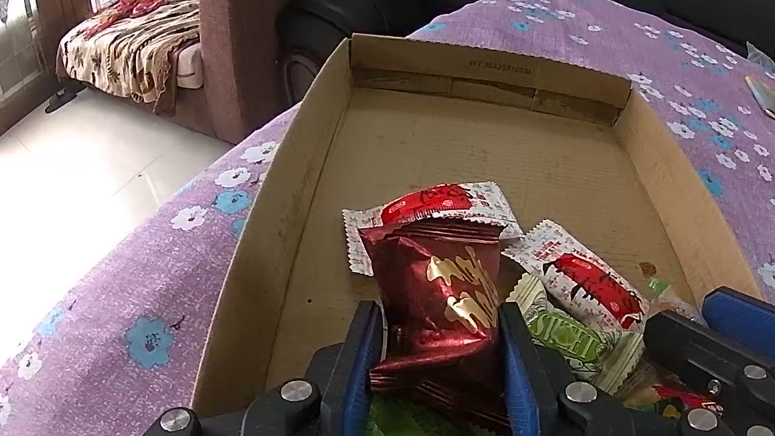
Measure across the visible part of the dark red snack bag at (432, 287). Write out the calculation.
Actual size ≈ 5.3 cm
Endpoints: (430, 218), (436, 409)
Apparent size = √((436 - 430)² + (409 - 218)²) = 191 px
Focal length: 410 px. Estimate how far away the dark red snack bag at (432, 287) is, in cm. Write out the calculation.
Depth = focal length · actual size / apparent size = 410 · 5.3 / 191 = 11.4 cm
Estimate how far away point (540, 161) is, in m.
0.236
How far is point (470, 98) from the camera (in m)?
0.272
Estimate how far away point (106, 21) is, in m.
1.419
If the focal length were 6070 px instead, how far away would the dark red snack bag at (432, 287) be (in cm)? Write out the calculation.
Depth = focal length · actual size / apparent size = 6070 · 5.3 / 191 = 168.4 cm
